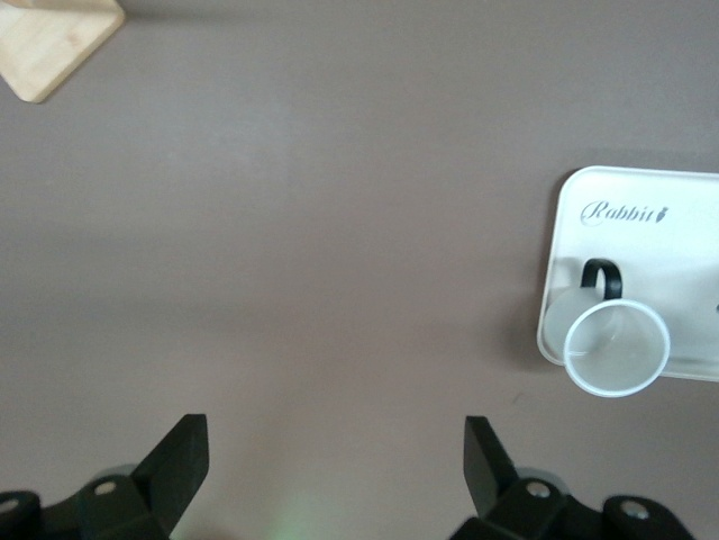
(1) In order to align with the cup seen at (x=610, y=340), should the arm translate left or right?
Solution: Right.
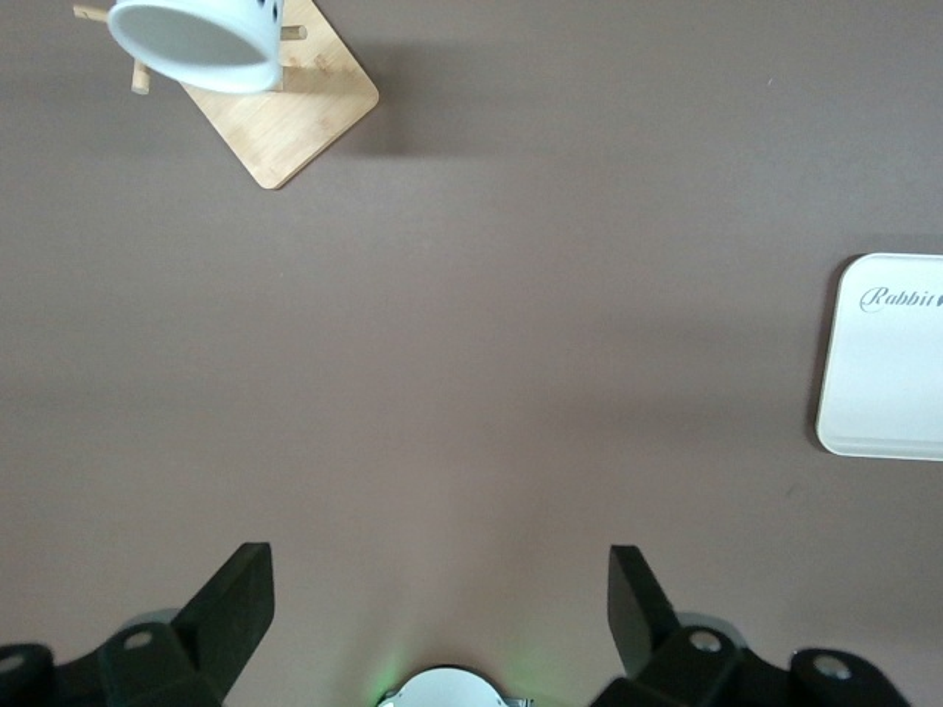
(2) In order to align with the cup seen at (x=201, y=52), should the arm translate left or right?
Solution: Left.
